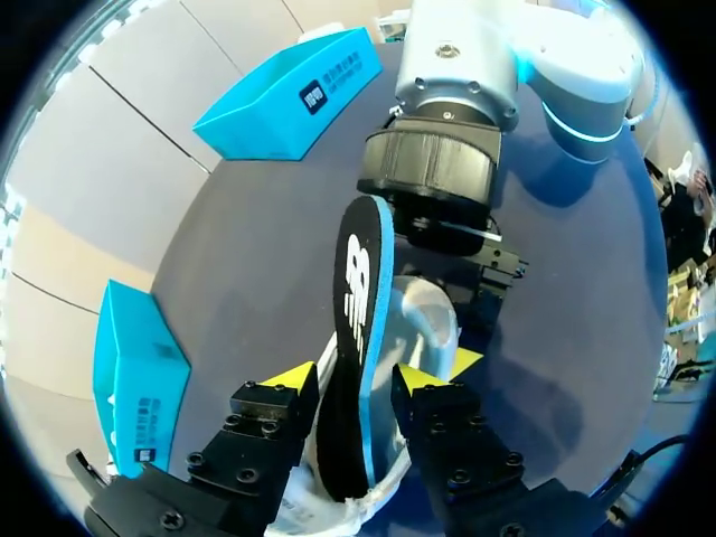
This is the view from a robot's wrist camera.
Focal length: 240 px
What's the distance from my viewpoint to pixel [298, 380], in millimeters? 95
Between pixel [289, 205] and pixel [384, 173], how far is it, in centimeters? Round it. 28
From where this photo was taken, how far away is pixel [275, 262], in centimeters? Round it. 31
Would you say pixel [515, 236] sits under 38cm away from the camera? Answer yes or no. Yes
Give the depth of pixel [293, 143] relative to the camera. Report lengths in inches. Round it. 14
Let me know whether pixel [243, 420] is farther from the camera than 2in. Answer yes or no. Yes
